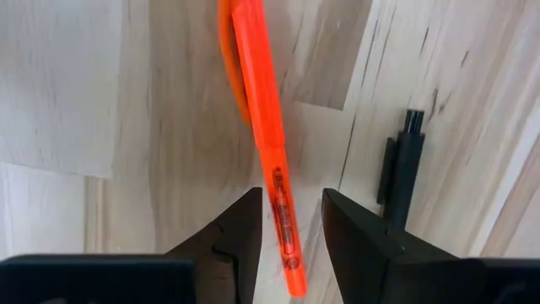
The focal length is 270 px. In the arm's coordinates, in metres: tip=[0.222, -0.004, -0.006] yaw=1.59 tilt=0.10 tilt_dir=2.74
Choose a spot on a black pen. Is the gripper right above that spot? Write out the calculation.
Black pen: pixel (403, 169)
Going straight down, the gripper lands at: (297, 202)
Offset right in the picture: about 0.044 m
Offset up in the picture: about 0.012 m
Picture right, in the arm's axes = (cos(yaw), sin(yaw)) = (cos(1.59), sin(1.59)) = (-0.019, 1.000)
Picture up, in the arm's axes = (-sin(yaw), cos(yaw)) = (-1.000, -0.019)
Move = offset right * picture right + offset up * picture up = 0.044 * (-0.019, 1.000) + 0.012 * (-1.000, -0.019) = (-0.013, 0.044) m
Target = tip + move = (0.222, -0.004) + (-0.013, 0.044) = (0.209, 0.040) m
Distance to move = sqrt((-0.013)^2 + 0.044^2) = 0.046 m
Lined up (within 0.02 m)? 0.046 >= 0.02, so no
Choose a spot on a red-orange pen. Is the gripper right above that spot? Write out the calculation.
Red-orange pen: pixel (269, 152)
Going straight down, the gripper lands at: (297, 202)
Offset right in the picture: about -0.012 m
Offset up in the picture: about 0.022 m
Picture right, in the arm's axes = (cos(yaw), sin(yaw)) = (cos(1.59), sin(1.59)) = (-0.019, 1.000)
Picture up, in the arm's axes = (-sin(yaw), cos(yaw)) = (-1.000, -0.019)
Move = offset right * picture right + offset up * picture up = -0.012 * (-0.019, 1.000) + 0.022 * (-1.000, -0.019) = (-0.022, -0.012) m
Target = tip + move = (0.222, -0.004) + (-0.022, -0.012) = (0.200, -0.016) m
Distance to move = sqrt((-0.022)^2 + (-0.012)^2) = 0.025 m
Lined up (within 0.02 m)? 0.025 >= 0.02, so no
